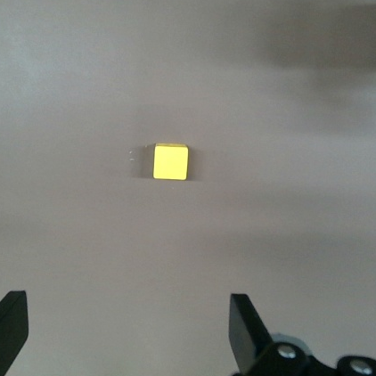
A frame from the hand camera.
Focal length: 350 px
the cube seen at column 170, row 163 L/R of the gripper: Right.
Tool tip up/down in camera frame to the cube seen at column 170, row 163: Up.
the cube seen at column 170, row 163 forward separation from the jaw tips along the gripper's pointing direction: 0.35 m.
